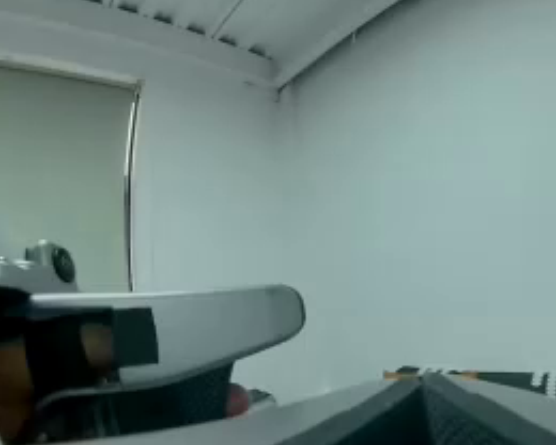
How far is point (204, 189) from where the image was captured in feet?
7.33

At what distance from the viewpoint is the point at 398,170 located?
1593 mm

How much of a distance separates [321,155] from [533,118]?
1407mm

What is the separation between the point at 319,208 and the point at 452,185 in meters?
1.00

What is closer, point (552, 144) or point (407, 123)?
point (552, 144)

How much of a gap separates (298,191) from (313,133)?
42.7cm

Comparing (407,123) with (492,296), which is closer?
(492,296)

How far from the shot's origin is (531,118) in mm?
975

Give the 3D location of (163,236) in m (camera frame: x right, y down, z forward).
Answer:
(-0.687, 0.082, 2.068)

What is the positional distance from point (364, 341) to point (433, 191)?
37.30 inches

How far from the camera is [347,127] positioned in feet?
6.48

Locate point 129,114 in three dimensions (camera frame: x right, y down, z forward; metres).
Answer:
(-0.964, -0.649, 2.101)

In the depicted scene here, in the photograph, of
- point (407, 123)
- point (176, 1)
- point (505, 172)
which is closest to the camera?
point (505, 172)

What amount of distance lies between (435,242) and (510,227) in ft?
1.25

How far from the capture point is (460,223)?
1263 mm

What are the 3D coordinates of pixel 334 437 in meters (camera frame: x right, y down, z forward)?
(0.010, 0.051, 0.070)

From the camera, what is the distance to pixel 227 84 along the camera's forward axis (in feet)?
7.98

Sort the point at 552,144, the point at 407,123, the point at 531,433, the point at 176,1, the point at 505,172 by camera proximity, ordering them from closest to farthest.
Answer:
the point at 531,433 → the point at 552,144 → the point at 505,172 → the point at 407,123 → the point at 176,1

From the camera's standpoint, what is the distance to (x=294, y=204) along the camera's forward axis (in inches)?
95.67

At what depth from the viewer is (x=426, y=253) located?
4.661 ft

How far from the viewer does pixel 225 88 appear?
241.8 cm

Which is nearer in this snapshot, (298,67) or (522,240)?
(522,240)

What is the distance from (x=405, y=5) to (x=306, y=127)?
108.3 centimetres
